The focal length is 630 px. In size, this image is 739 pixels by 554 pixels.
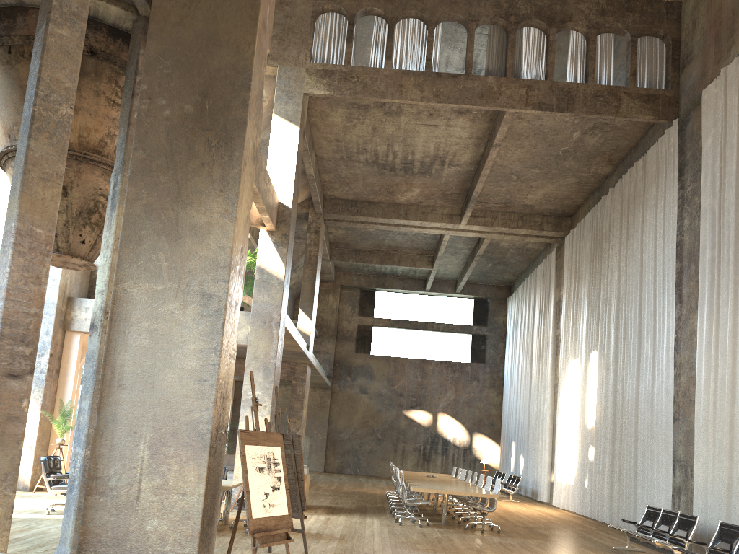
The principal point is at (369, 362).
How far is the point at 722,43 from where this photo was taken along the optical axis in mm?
11863

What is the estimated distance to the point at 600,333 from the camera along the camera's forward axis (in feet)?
54.5

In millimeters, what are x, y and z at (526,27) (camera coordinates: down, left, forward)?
(-7400, -3459, 13976)

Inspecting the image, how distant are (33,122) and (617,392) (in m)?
13.5

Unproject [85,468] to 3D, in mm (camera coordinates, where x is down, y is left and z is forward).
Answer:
(1148, 3079, 6876)

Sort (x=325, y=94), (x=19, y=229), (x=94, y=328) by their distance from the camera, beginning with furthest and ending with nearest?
(x=325, y=94), (x=94, y=328), (x=19, y=229)

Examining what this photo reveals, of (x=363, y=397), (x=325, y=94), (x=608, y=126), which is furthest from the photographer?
(x=363, y=397)

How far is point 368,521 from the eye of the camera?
1238 cm

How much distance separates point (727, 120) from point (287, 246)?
842 cm

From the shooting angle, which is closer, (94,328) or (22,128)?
(22,128)

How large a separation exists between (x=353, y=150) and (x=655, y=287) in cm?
862

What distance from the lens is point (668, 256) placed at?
13.0m

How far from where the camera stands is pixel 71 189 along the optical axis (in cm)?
832

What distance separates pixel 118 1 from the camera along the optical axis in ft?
24.5

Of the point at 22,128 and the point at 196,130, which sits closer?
the point at 22,128

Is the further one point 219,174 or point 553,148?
point 553,148

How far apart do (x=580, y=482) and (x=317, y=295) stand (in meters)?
10.1

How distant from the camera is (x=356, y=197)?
20.6 meters

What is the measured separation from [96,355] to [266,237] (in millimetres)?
6680

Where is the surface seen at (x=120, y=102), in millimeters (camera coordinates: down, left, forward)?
(-3373, 3225, 8203)

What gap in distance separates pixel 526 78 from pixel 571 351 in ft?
27.5

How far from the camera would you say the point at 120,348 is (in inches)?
233

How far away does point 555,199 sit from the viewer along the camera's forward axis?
19404 millimetres
